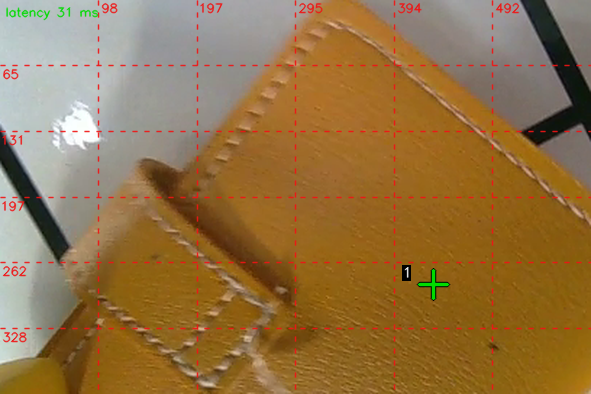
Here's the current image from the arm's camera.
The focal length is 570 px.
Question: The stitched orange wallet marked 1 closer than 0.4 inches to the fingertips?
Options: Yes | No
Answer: No

